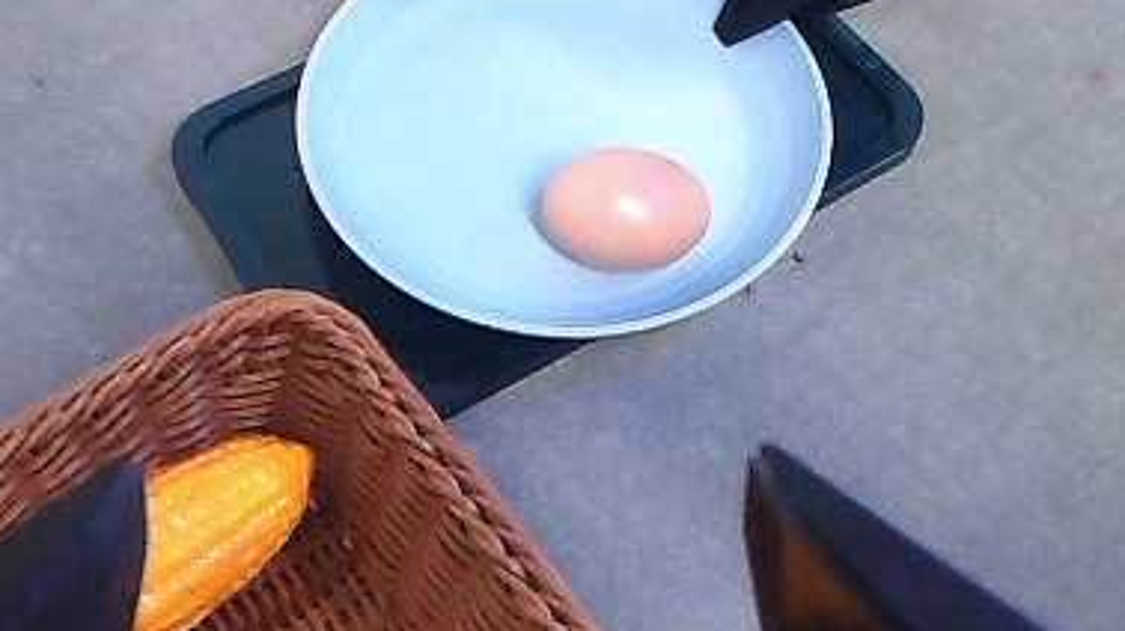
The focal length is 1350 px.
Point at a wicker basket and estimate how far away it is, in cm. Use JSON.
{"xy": [459, 552], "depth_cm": 39.3}
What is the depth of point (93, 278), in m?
0.509
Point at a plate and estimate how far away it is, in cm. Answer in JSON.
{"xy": [459, 87], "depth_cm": 55.8}
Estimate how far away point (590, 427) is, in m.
0.474
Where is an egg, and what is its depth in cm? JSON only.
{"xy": [626, 209], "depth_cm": 48.7}
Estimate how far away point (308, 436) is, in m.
0.440
